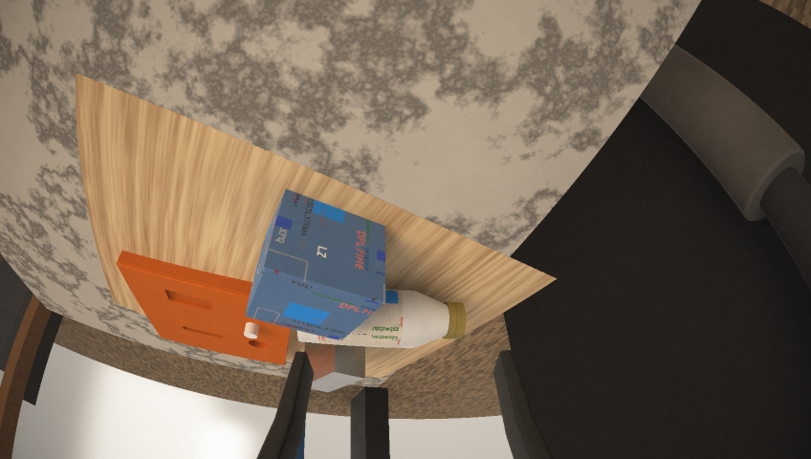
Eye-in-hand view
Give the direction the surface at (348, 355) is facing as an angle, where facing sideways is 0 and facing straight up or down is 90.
0°

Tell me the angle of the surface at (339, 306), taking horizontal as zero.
0°

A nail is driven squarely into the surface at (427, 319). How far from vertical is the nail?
65°

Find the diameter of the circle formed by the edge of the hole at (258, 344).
0.022 m

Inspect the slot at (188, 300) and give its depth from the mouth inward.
0.004 m

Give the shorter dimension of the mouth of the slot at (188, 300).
0.019 m

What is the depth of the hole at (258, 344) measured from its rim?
0.007 m

